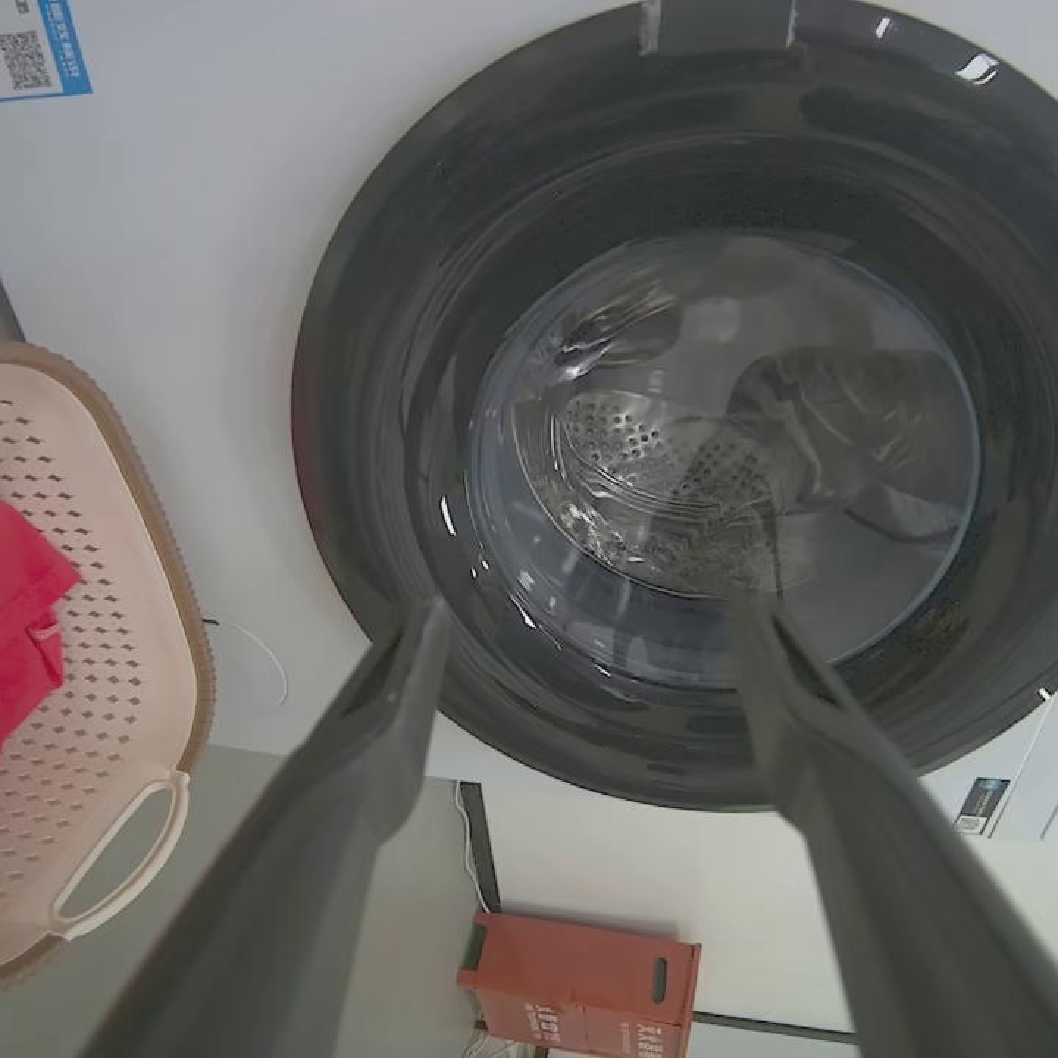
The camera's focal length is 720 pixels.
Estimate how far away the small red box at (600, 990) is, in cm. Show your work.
True span ≈ 40.5 cm
Edges: (474, 968), (693, 1007)
Span in pixels = sqrt((693 - 474)^2 + (1007 - 968)^2) = 222 px
Distance from the camera = focal length * true span / span in pixels = 720 * 40.5 / 222 = 131.4 cm
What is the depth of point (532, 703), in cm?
51.0
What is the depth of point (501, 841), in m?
1.356
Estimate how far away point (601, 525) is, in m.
0.506
